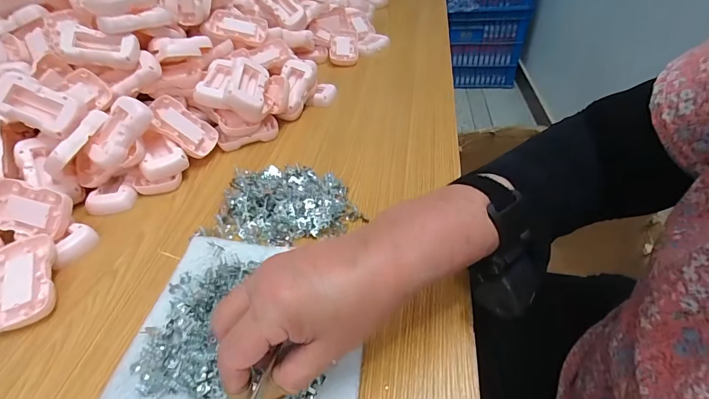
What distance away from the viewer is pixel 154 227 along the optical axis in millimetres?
427

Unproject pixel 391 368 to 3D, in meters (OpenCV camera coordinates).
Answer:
(0.027, 0.128, 0.291)

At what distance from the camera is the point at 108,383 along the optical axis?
28.5 centimetres

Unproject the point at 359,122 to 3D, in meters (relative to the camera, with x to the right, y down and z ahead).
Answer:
(0.006, -0.116, 0.574)

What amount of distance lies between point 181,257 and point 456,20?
1.871 metres

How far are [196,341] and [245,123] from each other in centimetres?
32.3

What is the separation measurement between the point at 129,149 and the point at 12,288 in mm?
184

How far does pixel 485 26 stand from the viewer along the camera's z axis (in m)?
1.912

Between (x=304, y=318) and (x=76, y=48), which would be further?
(x=76, y=48)

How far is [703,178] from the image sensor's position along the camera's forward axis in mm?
240

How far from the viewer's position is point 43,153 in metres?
0.451

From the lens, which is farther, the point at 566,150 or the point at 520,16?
the point at 520,16

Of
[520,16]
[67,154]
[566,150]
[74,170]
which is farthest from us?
[520,16]

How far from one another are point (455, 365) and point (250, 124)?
1.301 ft

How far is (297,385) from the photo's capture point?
236mm

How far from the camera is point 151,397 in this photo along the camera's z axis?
27.3cm

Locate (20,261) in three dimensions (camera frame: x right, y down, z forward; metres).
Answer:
(-0.325, 0.060, 0.360)

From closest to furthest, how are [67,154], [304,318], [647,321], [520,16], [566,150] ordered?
[304,318] → [647,321] → [566,150] → [67,154] → [520,16]

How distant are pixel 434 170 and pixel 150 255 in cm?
34.3

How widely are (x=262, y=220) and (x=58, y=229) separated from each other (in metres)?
0.218

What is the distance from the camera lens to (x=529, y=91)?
1.994 m

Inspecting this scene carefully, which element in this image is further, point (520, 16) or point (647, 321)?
point (520, 16)

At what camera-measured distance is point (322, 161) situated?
0.503m
